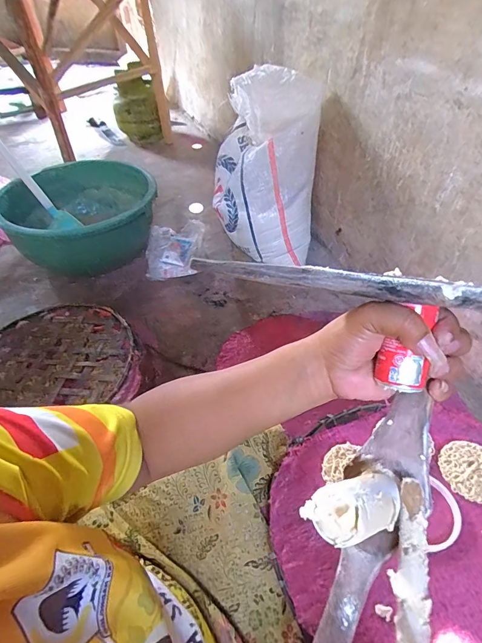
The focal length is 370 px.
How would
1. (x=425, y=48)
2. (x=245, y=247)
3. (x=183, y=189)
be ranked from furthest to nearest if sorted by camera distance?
(x=183, y=189) → (x=245, y=247) → (x=425, y=48)

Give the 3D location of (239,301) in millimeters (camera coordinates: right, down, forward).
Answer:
(-4, -55, 1019)

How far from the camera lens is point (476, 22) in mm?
589

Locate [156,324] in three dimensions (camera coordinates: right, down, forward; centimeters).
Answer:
(-22.2, 0.7, 98.2)

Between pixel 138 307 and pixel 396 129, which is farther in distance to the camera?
pixel 138 307

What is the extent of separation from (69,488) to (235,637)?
29.2 cm

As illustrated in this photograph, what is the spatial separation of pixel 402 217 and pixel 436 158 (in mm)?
147

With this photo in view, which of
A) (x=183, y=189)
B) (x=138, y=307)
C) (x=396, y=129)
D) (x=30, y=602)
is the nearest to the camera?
(x=30, y=602)

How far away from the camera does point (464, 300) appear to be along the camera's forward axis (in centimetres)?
23.2

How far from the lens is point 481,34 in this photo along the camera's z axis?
1.931ft

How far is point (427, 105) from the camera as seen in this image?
2.329ft

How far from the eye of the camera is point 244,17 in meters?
1.193

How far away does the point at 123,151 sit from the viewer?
1747 millimetres

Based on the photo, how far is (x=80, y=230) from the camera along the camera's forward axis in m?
0.921

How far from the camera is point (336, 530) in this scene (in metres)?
0.210

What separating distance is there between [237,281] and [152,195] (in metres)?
0.337

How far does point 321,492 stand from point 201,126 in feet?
6.649

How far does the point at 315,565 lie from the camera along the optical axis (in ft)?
1.336

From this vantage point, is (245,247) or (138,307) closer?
(138,307)

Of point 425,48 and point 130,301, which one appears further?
point 130,301

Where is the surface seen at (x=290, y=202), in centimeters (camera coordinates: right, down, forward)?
(13.6, -32.3, 101.5)

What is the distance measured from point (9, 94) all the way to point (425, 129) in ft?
6.895

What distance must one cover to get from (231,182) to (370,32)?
44.6 centimetres
